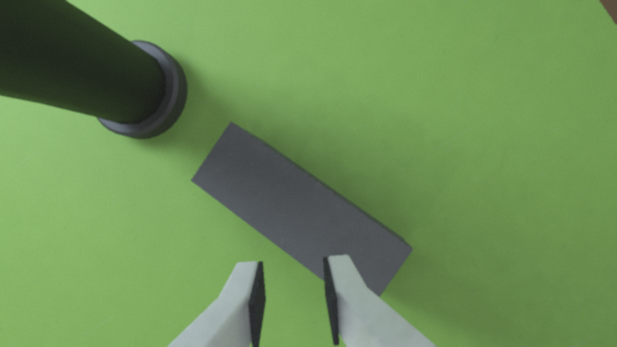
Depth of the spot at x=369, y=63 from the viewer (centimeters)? The distance from the camera to the spot at x=369, y=63 is 31.9 cm.
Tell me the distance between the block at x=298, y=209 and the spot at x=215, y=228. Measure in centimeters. Between the block at x=298, y=209 and the spot at x=215, y=228, the distance is 12.1 cm.
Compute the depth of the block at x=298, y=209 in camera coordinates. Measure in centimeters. In camera coordinates, the block at x=298, y=209 has a depth of 24.1 cm.
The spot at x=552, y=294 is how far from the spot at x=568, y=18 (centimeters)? Measured in 3D, the distance from the spot at x=568, y=18 to the spot at x=552, y=294 is 22.0 cm.
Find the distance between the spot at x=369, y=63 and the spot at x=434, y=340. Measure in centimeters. From the spot at x=369, y=63 to the spot at x=434, y=340 it is 23.7 cm.
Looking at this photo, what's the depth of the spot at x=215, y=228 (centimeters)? The estimated depth of the spot at x=215, y=228 from the camera is 33.1 cm.
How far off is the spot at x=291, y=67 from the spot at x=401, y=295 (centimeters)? Measured in 3D, the distance from the spot at x=401, y=295 to the spot at x=291, y=67 is 21.8 cm.
